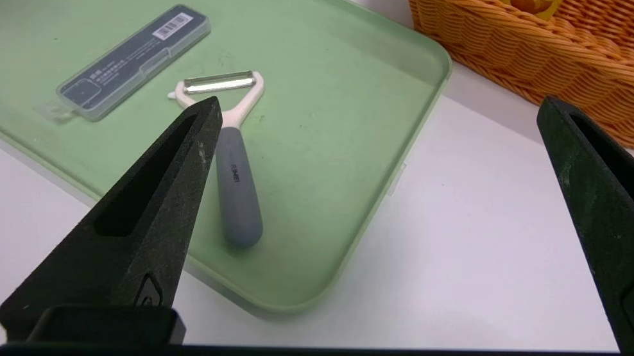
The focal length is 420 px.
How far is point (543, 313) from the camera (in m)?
0.257
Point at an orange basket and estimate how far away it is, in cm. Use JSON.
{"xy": [570, 61], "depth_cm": 29.2}
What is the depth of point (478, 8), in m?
0.296
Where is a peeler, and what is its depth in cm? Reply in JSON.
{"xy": [237, 150], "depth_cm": 27.3}
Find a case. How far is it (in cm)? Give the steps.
Pixel: (133, 61)
Edge pixels: (70, 108), (204, 15)
Size in pixels = sqrt((204 - 70)^2 + (108 - 15)^2) = 163 px
Actual size: about 12.5 cm
Depth = focal length * actual size / size in pixels = 420 * 12.5 / 163 = 32.2 cm
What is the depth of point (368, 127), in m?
0.322
